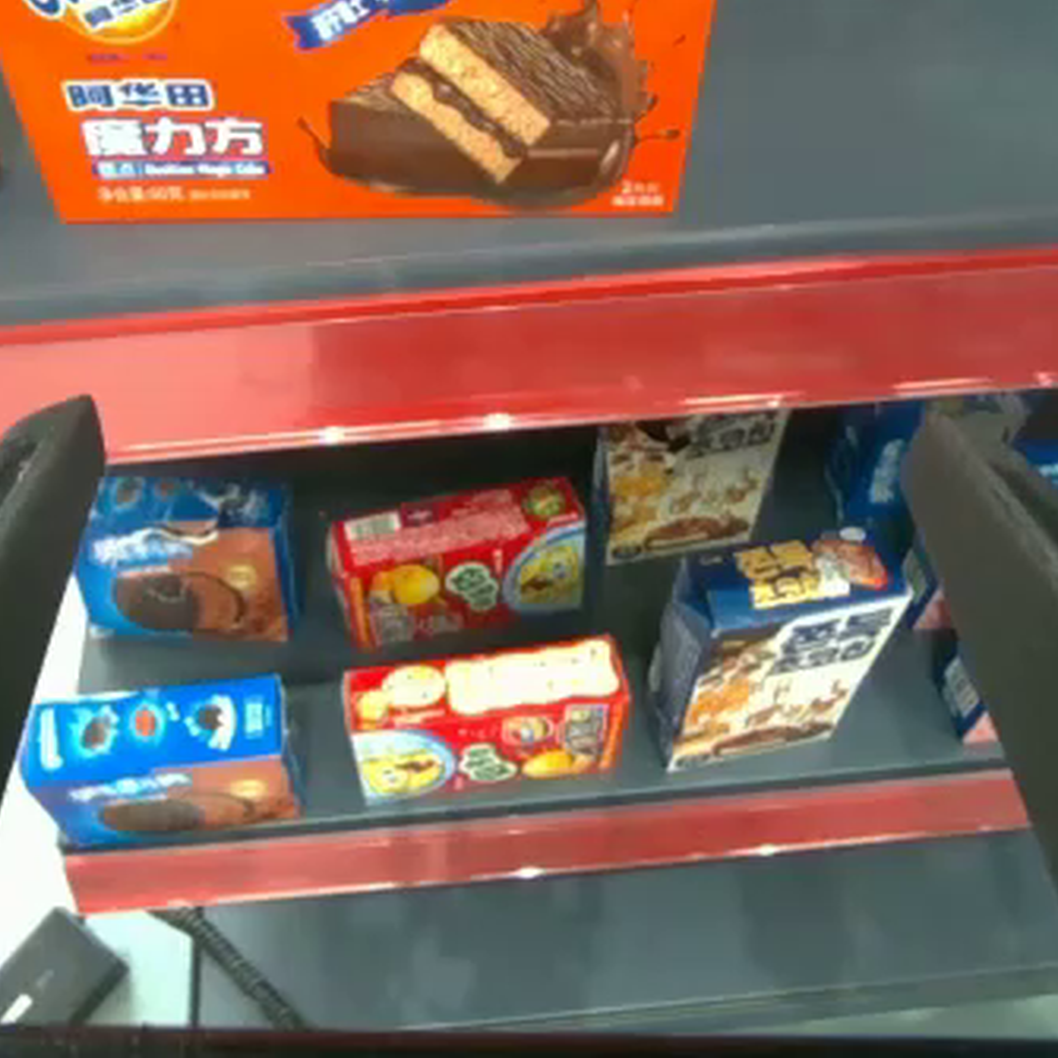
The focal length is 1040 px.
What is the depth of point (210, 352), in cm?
27.4
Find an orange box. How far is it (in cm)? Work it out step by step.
Pixel: (282, 67)
Edges: (4, 71), (699, 71)
Span in pixels = 699 - 4 = 695 px
Physical span ≈ 16.8 cm
Distance = focal length · physical span / span in pixels = 1040 · 16.8 / 695 = 25.1 cm
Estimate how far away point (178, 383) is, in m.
0.28
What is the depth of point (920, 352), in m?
0.29
